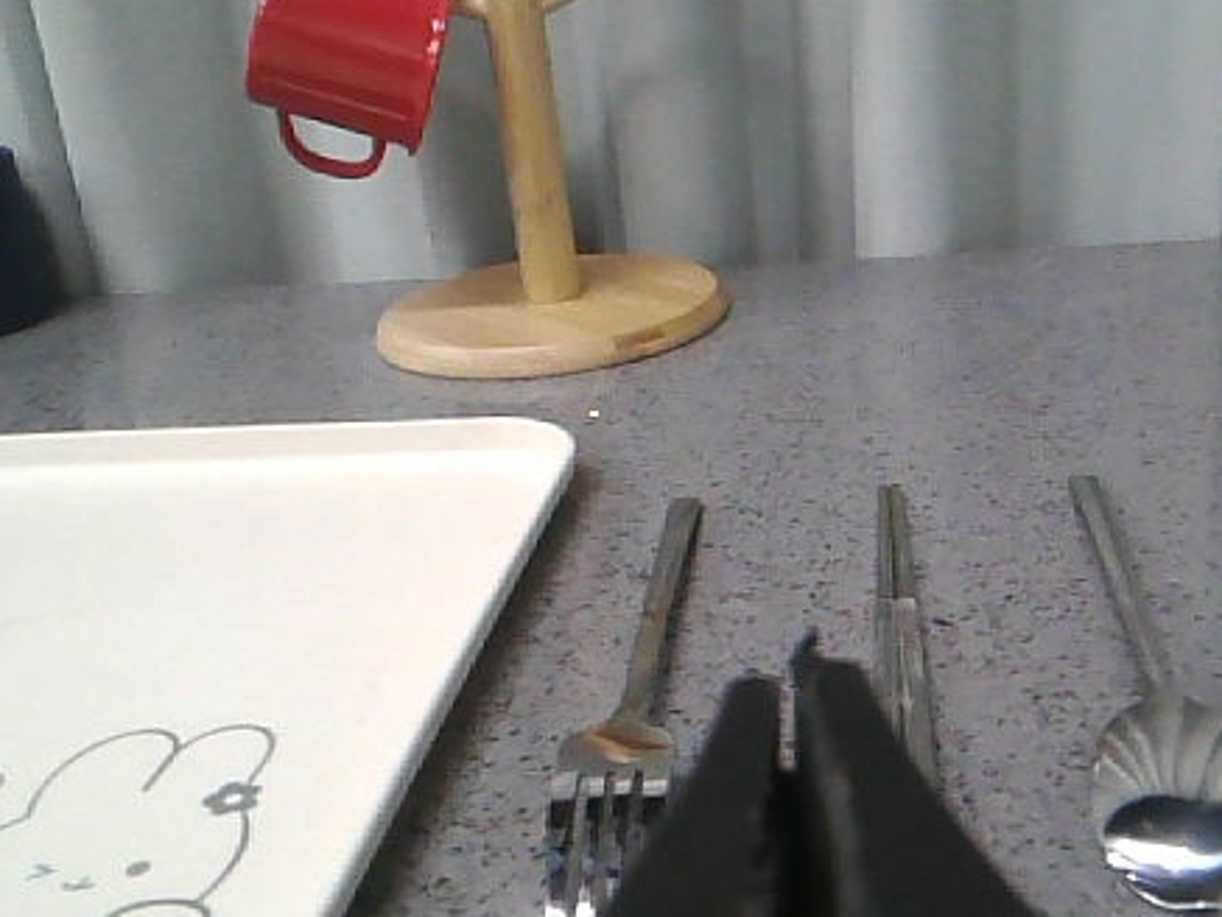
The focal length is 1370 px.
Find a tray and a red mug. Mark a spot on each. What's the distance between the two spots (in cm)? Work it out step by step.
Tray: at (180, 652), depth ≈ 35.1 cm
Red mug: at (348, 29), depth ≈ 50.9 cm
Difference in the image plane ≈ 20.0 cm
Depth difference = 50.9 - 35.1 = 15.8 cm
Distance = sqrt(difference in the image plane^2 + depth difference^2) = sqrt(20.0^2 + 15.8^2) = 25.5 cm
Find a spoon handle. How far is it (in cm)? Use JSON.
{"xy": [1089, 490], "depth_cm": 40.5}
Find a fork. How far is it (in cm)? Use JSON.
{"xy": [616, 764], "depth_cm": 26.5}
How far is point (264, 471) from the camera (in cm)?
45.8
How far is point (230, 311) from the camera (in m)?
0.65
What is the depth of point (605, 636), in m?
0.35
